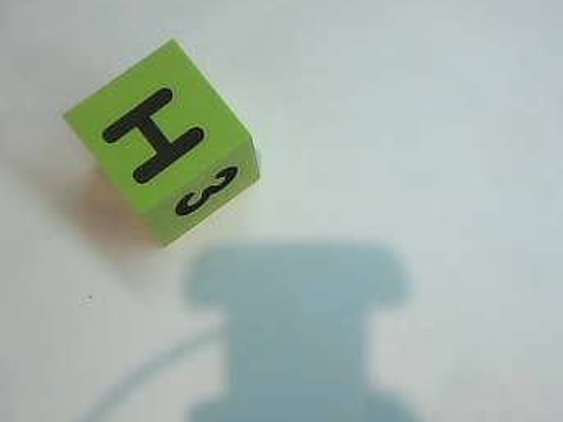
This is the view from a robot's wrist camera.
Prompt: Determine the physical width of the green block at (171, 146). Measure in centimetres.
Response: 5.0 centimetres

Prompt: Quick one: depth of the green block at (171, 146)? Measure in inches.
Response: 10.8 inches

